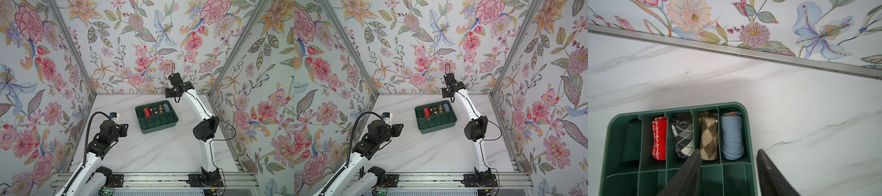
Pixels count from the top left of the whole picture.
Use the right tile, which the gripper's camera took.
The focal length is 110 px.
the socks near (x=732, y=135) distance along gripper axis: 11.3 cm
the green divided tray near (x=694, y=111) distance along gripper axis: 14.6 cm
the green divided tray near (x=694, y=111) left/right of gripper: left
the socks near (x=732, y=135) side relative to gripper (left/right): right
